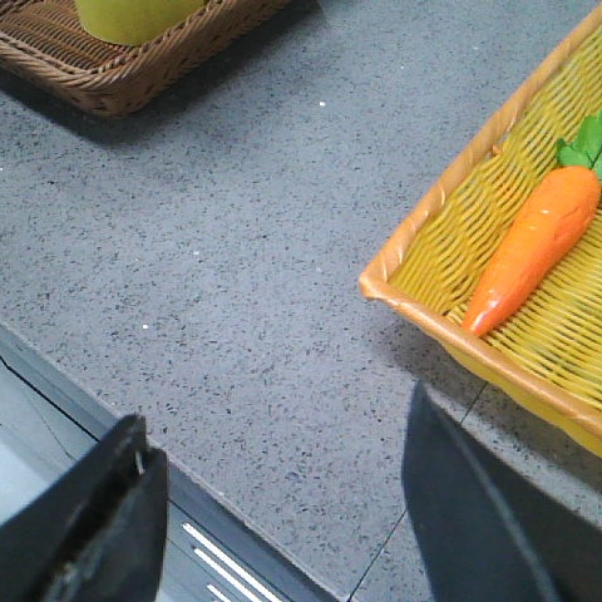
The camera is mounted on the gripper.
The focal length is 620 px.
- gap fingertips the yellow basket at [582, 356]: 28 centimeters
- the toy carrot from gripper fingertips: 31 centimeters
